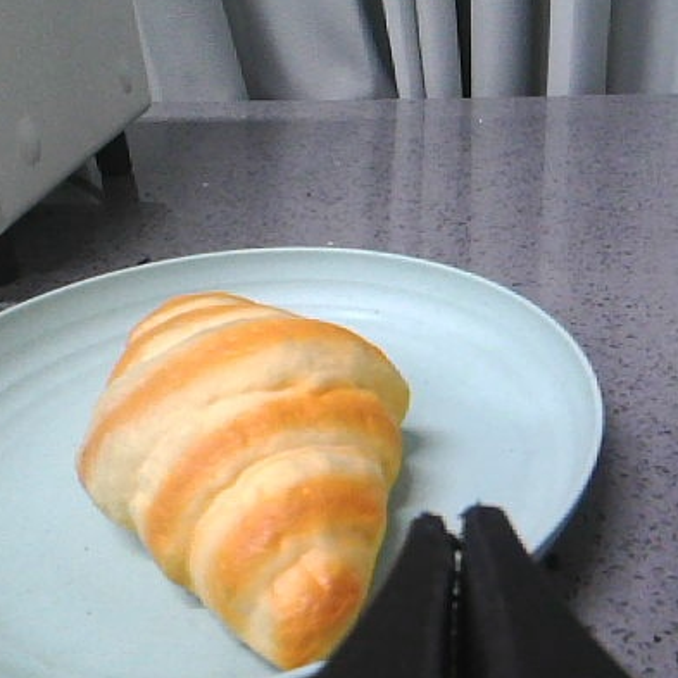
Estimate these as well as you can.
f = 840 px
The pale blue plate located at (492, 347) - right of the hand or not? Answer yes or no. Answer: yes
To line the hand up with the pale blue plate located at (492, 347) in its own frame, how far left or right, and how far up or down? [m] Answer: right by 0.011, down by 0.027
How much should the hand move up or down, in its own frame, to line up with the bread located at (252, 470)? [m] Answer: down by 0.022
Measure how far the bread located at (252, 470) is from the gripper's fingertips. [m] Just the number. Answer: 0.087
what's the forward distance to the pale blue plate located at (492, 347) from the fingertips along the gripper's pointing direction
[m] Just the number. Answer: 0.160
